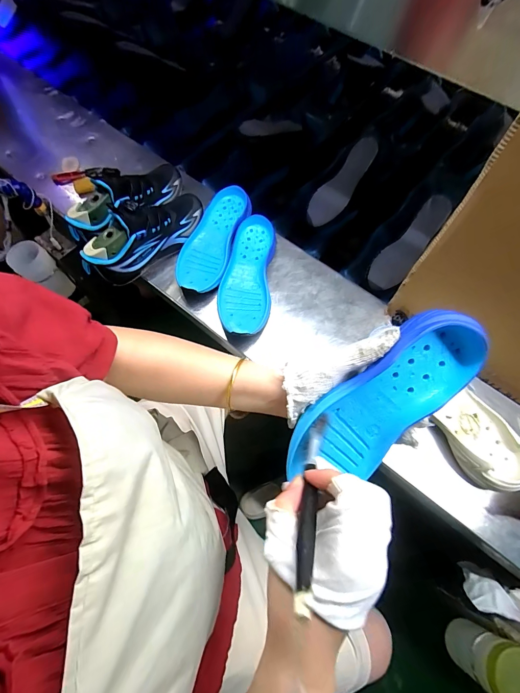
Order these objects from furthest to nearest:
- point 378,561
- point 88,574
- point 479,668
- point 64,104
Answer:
1. point 64,104
2. point 479,668
3. point 378,561
4. point 88,574

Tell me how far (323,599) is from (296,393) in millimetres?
160

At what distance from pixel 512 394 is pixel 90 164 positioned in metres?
0.930

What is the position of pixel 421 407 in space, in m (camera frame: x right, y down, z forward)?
(0.153, 0.058, 0.305)

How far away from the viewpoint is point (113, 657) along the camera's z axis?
0.161 metres

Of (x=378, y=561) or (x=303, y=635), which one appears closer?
(x=303, y=635)

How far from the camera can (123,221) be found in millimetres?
507

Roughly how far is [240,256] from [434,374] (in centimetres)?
39.7

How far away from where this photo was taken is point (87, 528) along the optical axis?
0.539 ft

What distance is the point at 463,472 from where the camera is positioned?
0.464 m

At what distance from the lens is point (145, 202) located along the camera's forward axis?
60.1 cm

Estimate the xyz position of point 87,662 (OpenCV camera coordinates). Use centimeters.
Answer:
(-8.0, 14.6, 15.0)

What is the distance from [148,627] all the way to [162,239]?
21.20 inches

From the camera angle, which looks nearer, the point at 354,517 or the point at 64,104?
the point at 354,517

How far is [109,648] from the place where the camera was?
0.160 m

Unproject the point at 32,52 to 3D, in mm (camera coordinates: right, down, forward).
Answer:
(-618, -798, 877)

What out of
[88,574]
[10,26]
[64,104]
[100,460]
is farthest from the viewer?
[10,26]

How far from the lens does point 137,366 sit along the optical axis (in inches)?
12.66

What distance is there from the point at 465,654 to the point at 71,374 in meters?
0.669

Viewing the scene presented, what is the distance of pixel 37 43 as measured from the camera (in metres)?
0.869

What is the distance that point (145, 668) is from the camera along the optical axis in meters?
0.174

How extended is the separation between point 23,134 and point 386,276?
0.850m
